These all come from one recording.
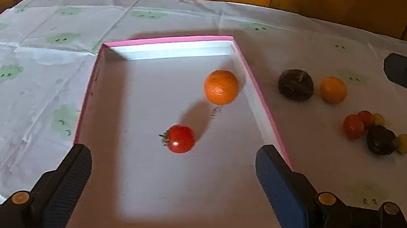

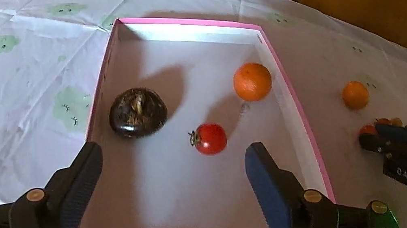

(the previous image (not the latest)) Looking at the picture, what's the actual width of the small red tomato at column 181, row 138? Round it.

3cm.

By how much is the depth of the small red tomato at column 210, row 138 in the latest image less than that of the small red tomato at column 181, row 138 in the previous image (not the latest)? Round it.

3cm.

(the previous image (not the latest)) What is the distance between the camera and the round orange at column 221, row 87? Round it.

26cm.

